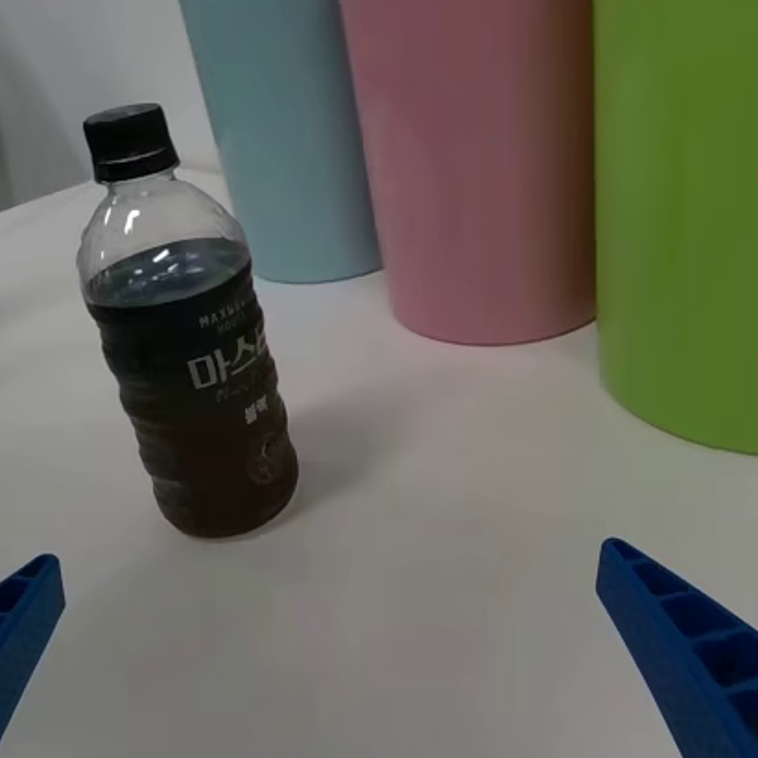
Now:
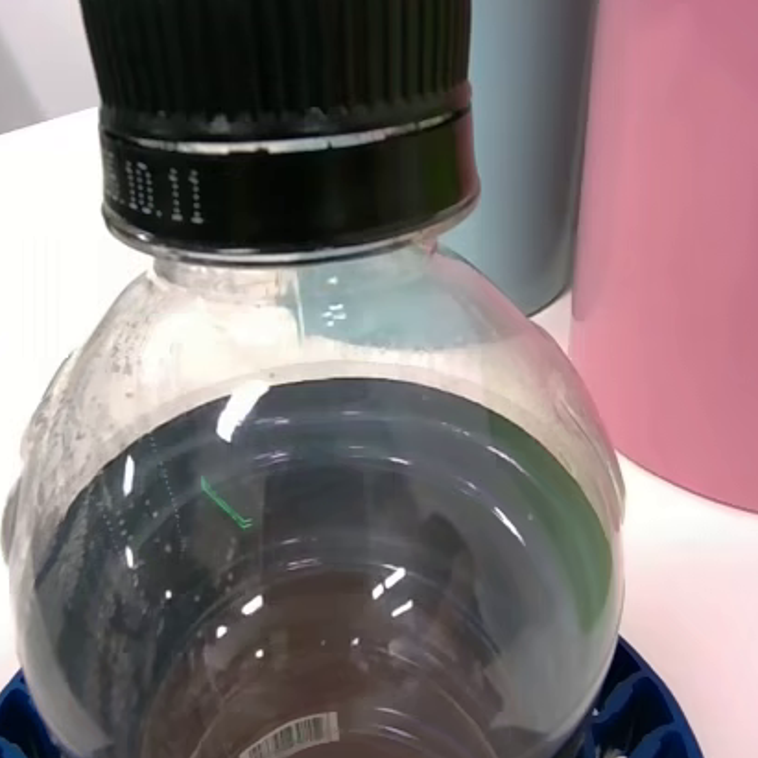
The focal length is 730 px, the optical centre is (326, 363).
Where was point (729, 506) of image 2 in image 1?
[453, 345]
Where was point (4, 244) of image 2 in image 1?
[61, 255]
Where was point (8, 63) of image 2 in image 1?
[62, 137]
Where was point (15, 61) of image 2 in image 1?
[68, 135]
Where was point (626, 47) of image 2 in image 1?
[359, 103]
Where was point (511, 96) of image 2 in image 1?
[339, 133]
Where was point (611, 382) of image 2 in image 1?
[394, 285]
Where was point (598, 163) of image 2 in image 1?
[367, 163]
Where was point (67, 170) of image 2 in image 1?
hidden
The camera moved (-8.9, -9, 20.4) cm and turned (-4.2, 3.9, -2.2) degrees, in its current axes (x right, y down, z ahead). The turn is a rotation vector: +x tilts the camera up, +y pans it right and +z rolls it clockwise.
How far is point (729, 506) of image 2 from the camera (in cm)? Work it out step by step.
Same point in image 1: (453, 345)
Lens distortion: small
Without the rotation = (453, 345) rotated by (4.2, -3.9, 2.2) degrees = (404, 296)
Parallax in x = 404 - 729 = -325 px
Pixels from centre = 404 - 326 = 78 px
Depth = (focal length × move right - pixels from centre × move ahead) / parallax = (730 × (-8.9) - 78 × 20.4) / (-325) = (-6497 - 1591.2) / (-325) = -8088.2 / (-325) = 24.9 cm
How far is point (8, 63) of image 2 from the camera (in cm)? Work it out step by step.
Same point in image 1: (62, 137)
Lens distortion: small
Without the rotation = (62, 137) rotated by (4.2, -3.9, 2.2) degrees = (7, 58)
Parallax in y = 58 - 63 = -5 px, too small to triangulate
Depth by eye ≈ 95.8 cm
